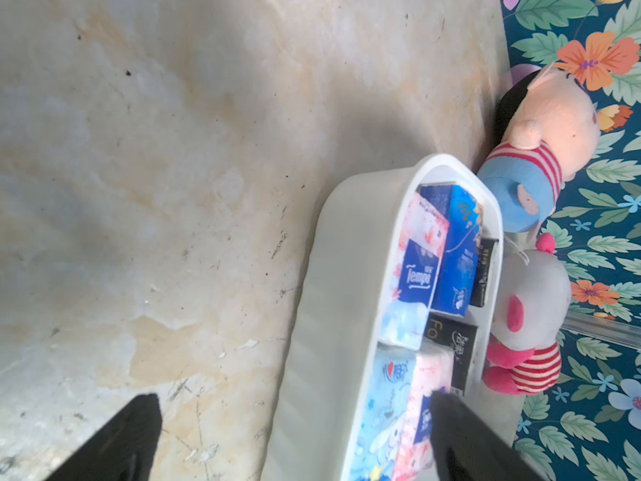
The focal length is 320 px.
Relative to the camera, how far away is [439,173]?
18.0cm

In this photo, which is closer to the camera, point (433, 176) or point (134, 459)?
point (134, 459)

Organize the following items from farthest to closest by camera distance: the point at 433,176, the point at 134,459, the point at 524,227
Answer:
the point at 524,227, the point at 433,176, the point at 134,459

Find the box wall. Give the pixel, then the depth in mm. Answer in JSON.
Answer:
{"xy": [332, 287], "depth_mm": 170}

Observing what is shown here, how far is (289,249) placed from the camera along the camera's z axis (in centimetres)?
18.8

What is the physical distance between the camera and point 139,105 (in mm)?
123

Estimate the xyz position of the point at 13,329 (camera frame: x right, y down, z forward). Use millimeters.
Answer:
(-106, 28, 104)

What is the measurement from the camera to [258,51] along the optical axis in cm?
15.7

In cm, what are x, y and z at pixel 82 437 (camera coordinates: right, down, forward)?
(-9.5, 7.3, 12.3)

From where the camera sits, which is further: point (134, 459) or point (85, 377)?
point (85, 377)

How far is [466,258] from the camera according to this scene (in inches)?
8.19

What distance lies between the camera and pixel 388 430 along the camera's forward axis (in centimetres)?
16.5

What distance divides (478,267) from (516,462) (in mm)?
178

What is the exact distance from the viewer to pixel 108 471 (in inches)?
2.73

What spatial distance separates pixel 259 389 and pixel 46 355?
0.106 meters

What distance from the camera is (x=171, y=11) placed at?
126 mm

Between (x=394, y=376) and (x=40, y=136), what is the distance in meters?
0.177

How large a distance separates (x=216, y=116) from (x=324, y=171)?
0.250ft
